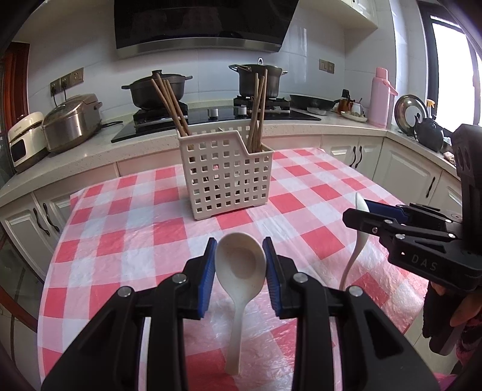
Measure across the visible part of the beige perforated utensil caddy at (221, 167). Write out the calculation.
Physical size ≈ 14.3 cm
Endpoints: (184, 175), (272, 158)
Size in pixels = √((272 - 184)² + (175 - 158)²) = 90 px
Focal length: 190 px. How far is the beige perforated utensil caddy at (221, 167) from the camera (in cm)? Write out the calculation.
Distance from the camera = focal length · physical size / size in pixels = 190 · 14.3 / 90 = 30.2 cm
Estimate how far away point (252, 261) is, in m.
0.115
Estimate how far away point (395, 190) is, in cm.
86.7
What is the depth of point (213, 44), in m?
0.721
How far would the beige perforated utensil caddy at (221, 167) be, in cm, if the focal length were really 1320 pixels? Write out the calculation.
Distance from the camera = focal length · physical size / size in pixels = 1320 · 14.3 / 90 = 209.7 cm
